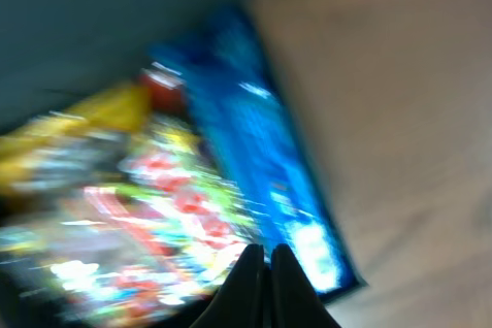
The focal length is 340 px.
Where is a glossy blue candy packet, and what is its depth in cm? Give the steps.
Position in the image: (214, 58)
Edge pixels: (197, 31), (330, 294)
Span in pixels = sqrt((330 - 197)**2 + (294 - 31)**2) = 295 px
Actual span ~ 16.7 cm
Depth = focal length * actual span / span in pixels = 340 * 16.7 / 295 = 19.2 cm
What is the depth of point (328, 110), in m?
0.269
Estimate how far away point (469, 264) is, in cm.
30.0
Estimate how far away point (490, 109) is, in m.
0.287
